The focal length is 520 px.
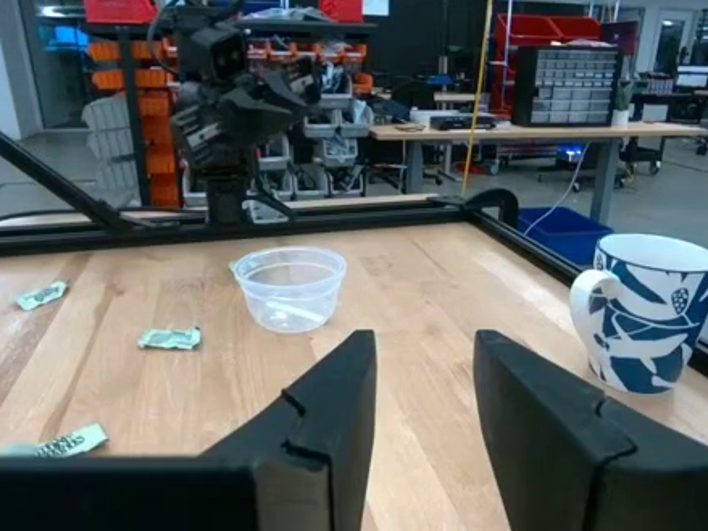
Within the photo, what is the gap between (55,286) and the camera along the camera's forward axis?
0.58m

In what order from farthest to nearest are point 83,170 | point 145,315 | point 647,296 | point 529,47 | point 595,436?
point 83,170 → point 529,47 → point 145,315 → point 647,296 → point 595,436

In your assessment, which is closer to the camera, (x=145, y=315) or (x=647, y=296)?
(x=647, y=296)

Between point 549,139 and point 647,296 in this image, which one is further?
point 549,139

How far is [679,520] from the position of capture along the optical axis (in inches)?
1.76

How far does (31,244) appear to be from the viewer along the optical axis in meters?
0.67

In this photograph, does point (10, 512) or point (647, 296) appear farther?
point (647, 296)

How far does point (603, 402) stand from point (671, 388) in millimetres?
398

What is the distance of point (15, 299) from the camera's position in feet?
1.80

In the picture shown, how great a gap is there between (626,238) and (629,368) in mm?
102

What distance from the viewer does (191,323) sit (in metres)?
0.50

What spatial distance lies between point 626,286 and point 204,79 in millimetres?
465

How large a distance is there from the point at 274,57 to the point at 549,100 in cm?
121.3

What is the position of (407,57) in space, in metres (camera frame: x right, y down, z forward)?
(0.409, -1.590, 3.958)

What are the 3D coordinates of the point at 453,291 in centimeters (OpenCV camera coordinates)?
(11.0, 2.8, 56.9)

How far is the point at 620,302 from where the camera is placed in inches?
14.61

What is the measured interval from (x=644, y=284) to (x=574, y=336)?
0.440ft

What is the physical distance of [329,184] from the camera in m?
2.26

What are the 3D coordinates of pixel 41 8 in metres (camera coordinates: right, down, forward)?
(-2.726, -2.237, 4.592)

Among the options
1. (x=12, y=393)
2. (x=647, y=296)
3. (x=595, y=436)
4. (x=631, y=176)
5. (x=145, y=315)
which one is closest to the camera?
(x=595, y=436)

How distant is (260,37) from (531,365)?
7.279ft

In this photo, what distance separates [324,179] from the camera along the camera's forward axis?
2245mm

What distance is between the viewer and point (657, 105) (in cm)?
361.0
